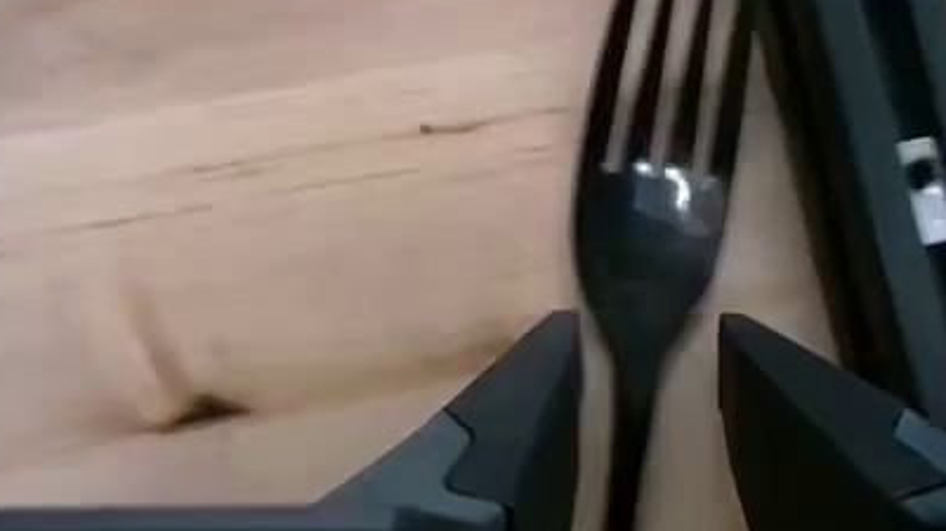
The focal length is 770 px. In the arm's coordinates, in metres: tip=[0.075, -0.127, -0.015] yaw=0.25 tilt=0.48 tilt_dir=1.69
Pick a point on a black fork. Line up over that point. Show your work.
Black fork: pixel (657, 234)
Going straight down, the gripper lands at: (657, 338)
Offset right in the image ≈ 0.000 m
Offset up in the image ≈ 0.016 m
Image right, in the arm's axes = (cos(yaw), sin(yaw)) = (cos(0.25), sin(0.25)) = (0.969, 0.247)
Image up, in the arm's axes = (-sin(yaw), cos(yaw)) = (-0.247, 0.969)
Move = offset right × image right + offset up × image up = 0.000 × (0.969, 0.247) + 0.016 × (-0.247, 0.969) = (-0.004, 0.016) m
Goal = tip + move = (0.075, -0.127) + (-0.004, 0.016) = (0.071, -0.111) m
Distance to move = √((-0.004)² + 0.016²) = 0.016 m
Already lined up (within 0.02 m)? 0.016 < 0.02, so yes
